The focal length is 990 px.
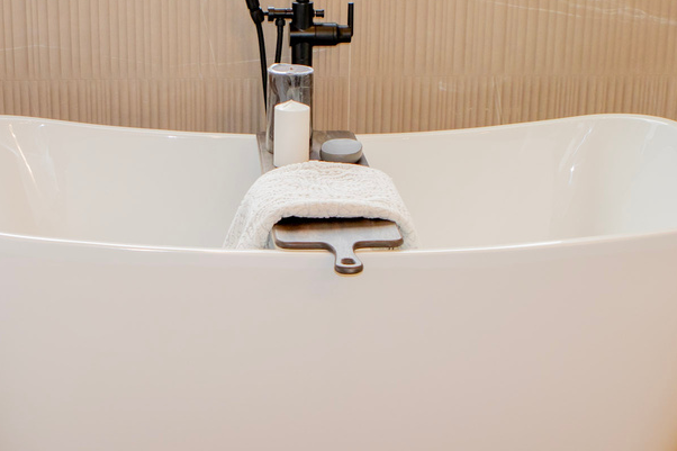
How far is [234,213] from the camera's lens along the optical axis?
8.23 ft

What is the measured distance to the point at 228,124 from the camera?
2614 millimetres

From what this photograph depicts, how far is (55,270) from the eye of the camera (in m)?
1.65

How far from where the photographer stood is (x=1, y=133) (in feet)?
7.50

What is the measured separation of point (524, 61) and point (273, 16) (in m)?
0.71

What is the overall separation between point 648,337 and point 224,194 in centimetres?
109

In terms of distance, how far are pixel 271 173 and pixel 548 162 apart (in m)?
0.82

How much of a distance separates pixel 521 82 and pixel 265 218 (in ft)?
3.68

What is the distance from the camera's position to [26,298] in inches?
65.6

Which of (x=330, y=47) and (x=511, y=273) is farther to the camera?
(x=330, y=47)

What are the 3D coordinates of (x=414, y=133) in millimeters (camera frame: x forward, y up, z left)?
(2490, 230, -188)

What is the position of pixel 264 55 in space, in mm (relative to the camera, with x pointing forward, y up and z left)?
(2481, 428, 185)

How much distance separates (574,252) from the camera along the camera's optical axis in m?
1.73

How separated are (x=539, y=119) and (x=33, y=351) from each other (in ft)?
5.13

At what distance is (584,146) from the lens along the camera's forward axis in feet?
8.26

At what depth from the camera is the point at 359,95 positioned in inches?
103

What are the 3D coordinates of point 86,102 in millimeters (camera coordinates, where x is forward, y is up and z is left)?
(2547, 319, 659)

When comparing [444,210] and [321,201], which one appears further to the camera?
[444,210]

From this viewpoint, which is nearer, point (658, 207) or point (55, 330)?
point (55, 330)

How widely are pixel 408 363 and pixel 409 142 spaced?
2.74 ft

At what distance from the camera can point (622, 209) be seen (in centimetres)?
244
